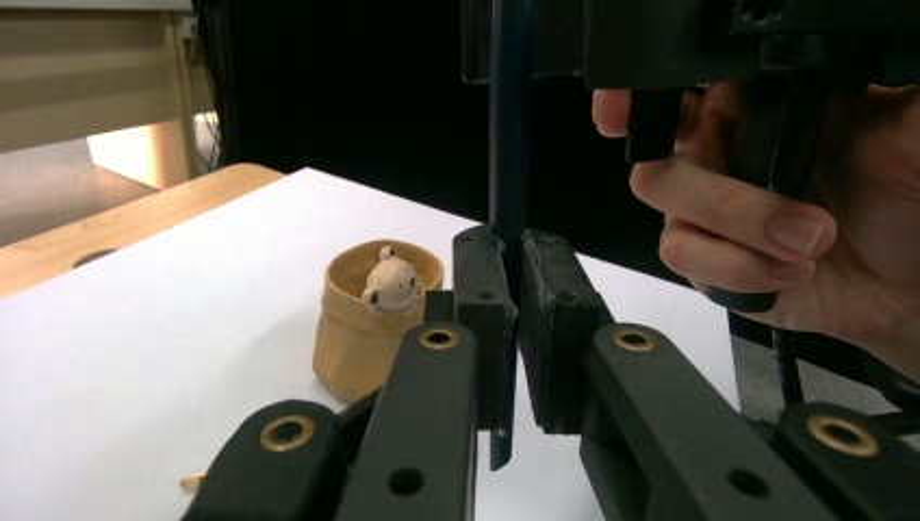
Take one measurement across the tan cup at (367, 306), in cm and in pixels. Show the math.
Actual size ≈ 10.5 cm
Edge pixels: (325, 387), (402, 241)
Size in pixels = √((402 - 325)² + (387 - 241)²) = 165 px
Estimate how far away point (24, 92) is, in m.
1.236
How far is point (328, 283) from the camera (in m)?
0.267
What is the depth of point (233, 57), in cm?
131.9
